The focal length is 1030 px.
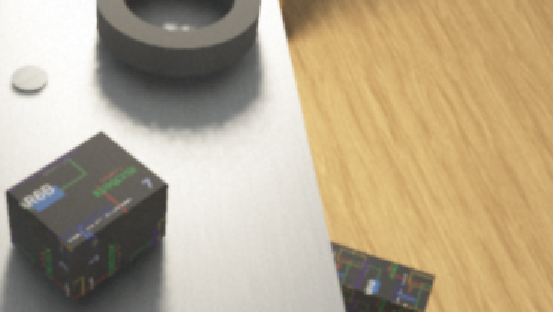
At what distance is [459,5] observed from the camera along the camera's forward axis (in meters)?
2.46

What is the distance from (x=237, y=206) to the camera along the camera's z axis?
1.951 feet

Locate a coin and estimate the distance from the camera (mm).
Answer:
(30, 78), 644 mm

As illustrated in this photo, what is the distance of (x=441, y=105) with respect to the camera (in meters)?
2.22

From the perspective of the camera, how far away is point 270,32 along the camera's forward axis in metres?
0.70

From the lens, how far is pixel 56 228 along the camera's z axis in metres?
0.51
